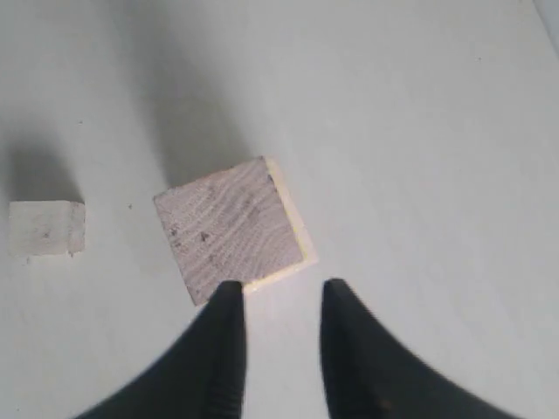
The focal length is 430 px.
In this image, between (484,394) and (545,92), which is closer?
(484,394)

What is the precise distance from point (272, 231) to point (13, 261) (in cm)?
26.3

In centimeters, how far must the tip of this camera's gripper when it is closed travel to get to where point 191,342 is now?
4.0

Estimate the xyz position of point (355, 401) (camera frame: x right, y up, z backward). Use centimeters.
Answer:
(1.4, -3.7, -7.7)

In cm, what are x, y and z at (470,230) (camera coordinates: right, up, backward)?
(17.8, -3.5, -40.0)

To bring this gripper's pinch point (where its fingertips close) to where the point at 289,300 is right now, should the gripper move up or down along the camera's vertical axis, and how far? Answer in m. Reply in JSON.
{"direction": "down", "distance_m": 0.060}

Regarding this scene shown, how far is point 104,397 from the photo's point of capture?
0.341 metres

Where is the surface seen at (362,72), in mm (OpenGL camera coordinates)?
(78, 110, -399)

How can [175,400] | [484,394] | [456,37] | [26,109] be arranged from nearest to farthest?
[175,400] → [26,109] → [484,394] → [456,37]

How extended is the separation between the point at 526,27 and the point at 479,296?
0.268m

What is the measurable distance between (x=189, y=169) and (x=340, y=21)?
0.643ft

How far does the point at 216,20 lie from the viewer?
1.261ft

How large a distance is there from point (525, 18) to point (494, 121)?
113 millimetres

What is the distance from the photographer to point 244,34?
15.23 inches

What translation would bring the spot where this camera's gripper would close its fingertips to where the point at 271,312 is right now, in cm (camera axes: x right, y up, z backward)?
(-0.7, -6.8, -24.6)

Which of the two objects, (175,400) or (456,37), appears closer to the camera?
(175,400)

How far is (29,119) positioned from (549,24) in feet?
1.597

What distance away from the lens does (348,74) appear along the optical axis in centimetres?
39.7

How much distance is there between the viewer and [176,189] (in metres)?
0.177

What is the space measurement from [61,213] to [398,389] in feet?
0.986

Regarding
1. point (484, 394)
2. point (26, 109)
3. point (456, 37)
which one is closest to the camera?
point (26, 109)

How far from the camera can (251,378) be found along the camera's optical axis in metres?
0.358

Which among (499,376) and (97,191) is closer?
(97,191)

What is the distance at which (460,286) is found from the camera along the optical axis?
0.394m

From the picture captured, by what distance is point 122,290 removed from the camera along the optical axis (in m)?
0.351

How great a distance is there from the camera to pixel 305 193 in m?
0.381

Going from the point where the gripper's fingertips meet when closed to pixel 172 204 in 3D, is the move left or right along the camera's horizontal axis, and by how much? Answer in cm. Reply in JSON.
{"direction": "left", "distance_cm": 4.5}
